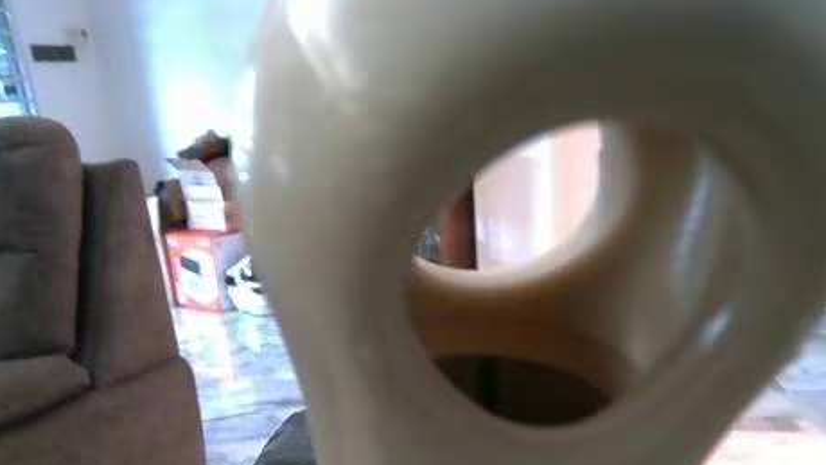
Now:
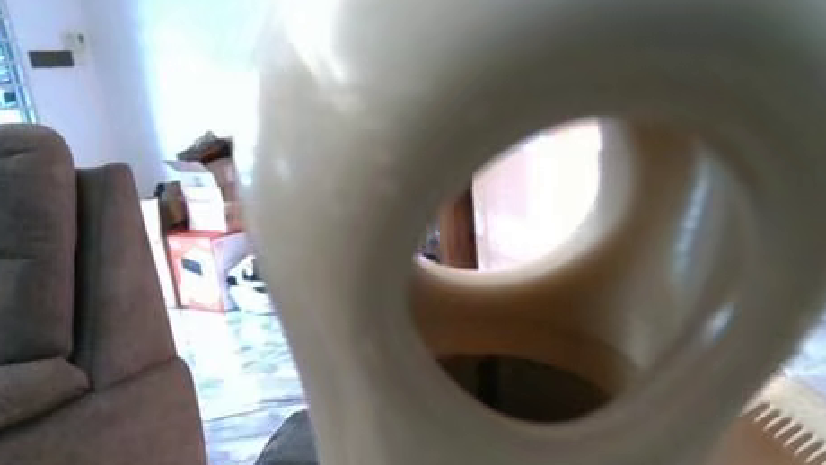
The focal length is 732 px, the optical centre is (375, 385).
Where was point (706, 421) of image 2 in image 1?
on the gripper
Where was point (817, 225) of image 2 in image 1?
on the gripper
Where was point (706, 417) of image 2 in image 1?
on the gripper
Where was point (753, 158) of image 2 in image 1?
on the gripper
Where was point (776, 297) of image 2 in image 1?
on the gripper
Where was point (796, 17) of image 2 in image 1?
on the gripper
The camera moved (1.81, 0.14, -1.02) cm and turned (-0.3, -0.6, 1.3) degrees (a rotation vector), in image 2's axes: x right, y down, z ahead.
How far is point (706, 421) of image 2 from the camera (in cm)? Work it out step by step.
Same point in image 1: it moves with the camera, so can't triangulate
Depth by eye ≈ 7.0 cm
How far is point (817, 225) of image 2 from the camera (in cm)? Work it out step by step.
Same point in image 1: it moves with the camera, so can't triangulate
Depth by eye ≈ 6.3 cm
